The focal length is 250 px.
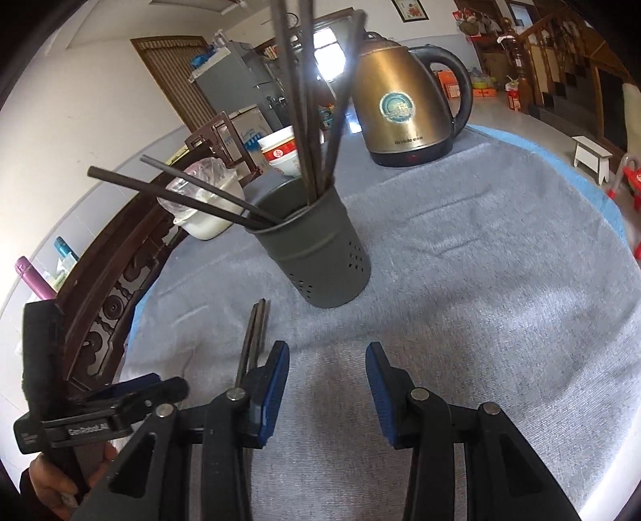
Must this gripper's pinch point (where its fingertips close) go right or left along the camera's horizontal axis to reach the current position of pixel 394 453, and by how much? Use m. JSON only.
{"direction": "right", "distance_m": 0.044}

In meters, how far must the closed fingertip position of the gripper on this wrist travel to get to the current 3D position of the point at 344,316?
0.090

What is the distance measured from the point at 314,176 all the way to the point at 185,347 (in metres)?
0.282

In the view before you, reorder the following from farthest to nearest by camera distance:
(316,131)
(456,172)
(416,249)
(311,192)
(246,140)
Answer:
(246,140)
(456,172)
(416,249)
(311,192)
(316,131)

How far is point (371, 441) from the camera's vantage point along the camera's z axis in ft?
0.455

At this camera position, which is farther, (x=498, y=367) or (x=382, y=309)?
(x=382, y=309)

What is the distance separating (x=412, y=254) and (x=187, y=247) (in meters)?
0.549

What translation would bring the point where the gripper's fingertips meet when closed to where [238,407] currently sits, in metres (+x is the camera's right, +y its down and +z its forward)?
(-0.030, 0.005, -0.059)

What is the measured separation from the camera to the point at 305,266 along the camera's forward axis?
7.55 inches

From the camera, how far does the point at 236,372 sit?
0.739ft

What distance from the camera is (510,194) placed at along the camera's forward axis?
218mm

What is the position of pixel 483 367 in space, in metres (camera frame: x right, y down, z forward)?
(0.108, 0.058, 0.135)

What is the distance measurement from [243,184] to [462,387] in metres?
1.510

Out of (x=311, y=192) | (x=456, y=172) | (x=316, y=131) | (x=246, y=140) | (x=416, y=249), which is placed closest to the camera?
(x=316, y=131)

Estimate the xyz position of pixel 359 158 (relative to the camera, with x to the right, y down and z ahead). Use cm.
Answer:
(7.0, -25.3, 45.1)

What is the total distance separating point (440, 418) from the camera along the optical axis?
6.1 cm

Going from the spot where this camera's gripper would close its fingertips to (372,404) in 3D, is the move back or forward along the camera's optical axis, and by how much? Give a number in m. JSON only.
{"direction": "forward", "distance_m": 0.027}

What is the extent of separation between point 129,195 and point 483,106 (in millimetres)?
3841

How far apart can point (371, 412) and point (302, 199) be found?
19.0 centimetres

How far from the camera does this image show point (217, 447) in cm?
5.2

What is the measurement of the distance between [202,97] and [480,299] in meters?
3.265

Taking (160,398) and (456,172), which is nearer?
(160,398)

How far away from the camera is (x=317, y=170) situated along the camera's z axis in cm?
14.3

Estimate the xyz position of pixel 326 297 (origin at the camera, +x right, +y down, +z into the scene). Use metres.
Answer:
(0.001, 0.013, 0.219)

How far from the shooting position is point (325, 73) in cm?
321.2

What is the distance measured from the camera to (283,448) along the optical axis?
0.157 meters

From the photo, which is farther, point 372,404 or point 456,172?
point 456,172
